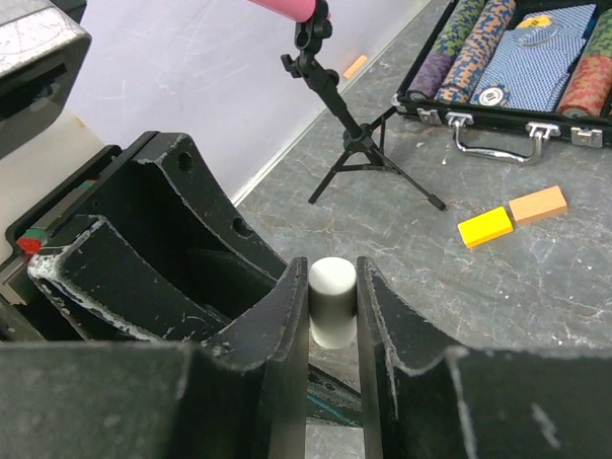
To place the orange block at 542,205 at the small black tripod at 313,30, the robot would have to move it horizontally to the left in the image.
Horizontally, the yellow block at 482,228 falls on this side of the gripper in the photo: right
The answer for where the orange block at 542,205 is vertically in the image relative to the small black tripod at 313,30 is down.
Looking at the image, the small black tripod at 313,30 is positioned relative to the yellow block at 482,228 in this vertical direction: up.
